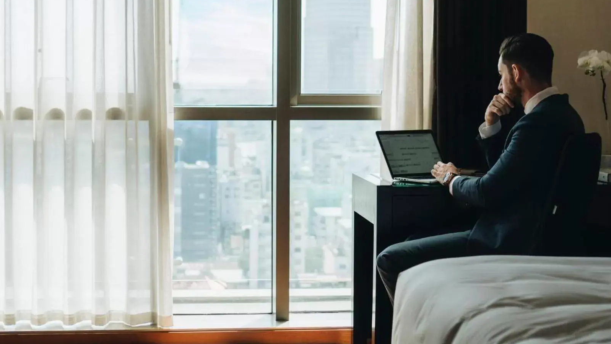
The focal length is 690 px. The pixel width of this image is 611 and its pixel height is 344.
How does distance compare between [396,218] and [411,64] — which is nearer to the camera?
[396,218]

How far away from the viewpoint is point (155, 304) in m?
3.08

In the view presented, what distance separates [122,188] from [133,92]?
415 millimetres

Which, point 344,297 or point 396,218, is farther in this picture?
point 344,297

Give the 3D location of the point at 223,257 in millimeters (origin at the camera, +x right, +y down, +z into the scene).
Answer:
(-386, 403, 3300)

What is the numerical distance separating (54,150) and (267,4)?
1.15m

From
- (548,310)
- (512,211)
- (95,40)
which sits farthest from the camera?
(95,40)

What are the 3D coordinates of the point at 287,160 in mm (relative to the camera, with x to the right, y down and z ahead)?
(-83, -55, 3192)

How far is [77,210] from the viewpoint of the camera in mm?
3000

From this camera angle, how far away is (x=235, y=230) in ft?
10.8

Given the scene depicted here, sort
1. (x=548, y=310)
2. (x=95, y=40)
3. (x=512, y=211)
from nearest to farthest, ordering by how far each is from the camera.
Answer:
(x=548, y=310)
(x=512, y=211)
(x=95, y=40)

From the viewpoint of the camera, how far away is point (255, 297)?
3335mm

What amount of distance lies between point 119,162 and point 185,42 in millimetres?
630

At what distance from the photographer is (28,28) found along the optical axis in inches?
116

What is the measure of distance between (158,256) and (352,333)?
3.00 feet

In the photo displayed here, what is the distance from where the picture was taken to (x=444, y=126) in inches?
117

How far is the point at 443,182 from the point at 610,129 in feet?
3.77

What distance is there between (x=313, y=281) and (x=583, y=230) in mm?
1435

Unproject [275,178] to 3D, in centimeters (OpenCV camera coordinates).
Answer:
(-14, 3, 323)

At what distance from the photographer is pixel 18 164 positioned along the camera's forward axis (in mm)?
2980

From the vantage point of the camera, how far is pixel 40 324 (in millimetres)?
3036

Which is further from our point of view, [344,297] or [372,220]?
[344,297]

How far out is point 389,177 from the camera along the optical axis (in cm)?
301
